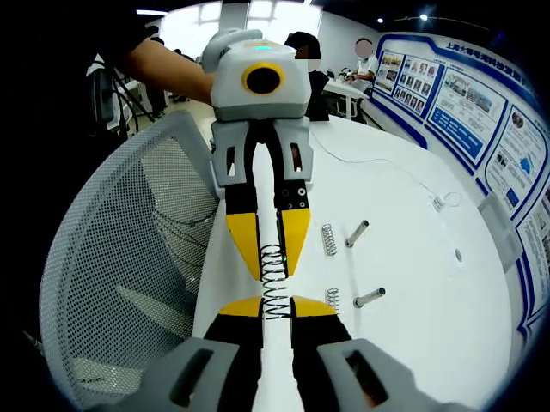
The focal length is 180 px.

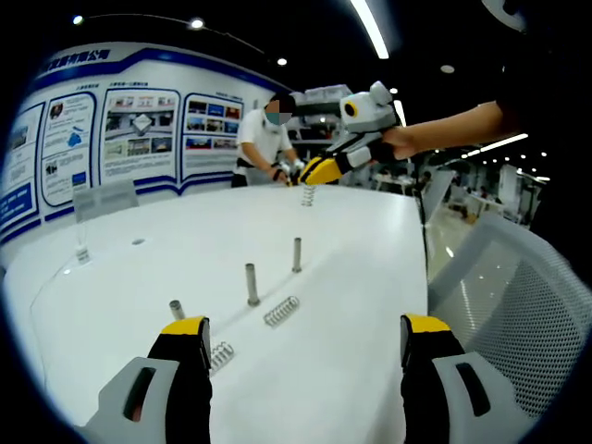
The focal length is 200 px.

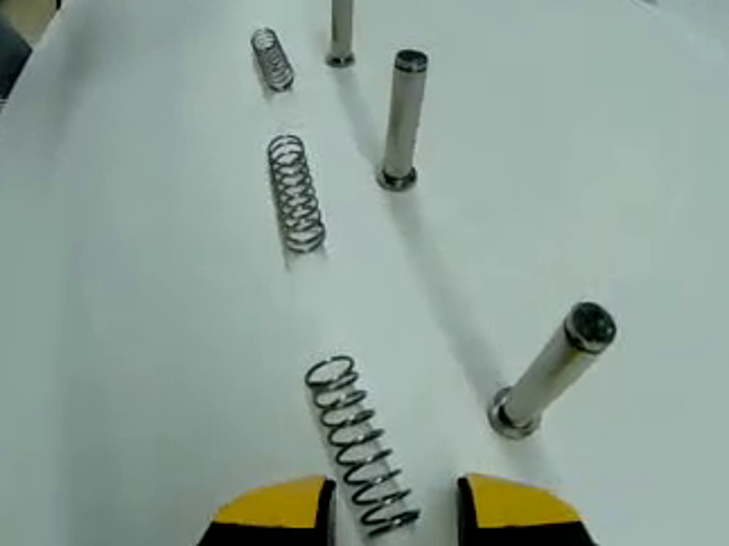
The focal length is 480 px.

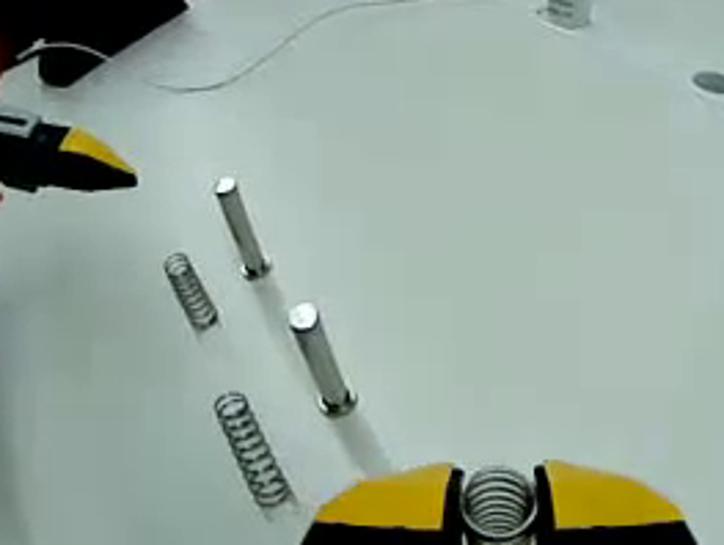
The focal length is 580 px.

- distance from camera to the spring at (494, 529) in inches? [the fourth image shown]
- ~4.2 inches
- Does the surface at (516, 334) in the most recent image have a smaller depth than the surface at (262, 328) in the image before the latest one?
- no
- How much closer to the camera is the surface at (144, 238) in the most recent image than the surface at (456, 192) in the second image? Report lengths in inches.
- 155.0 inches
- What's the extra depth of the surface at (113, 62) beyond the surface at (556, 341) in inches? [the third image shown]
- ~6.2 inches
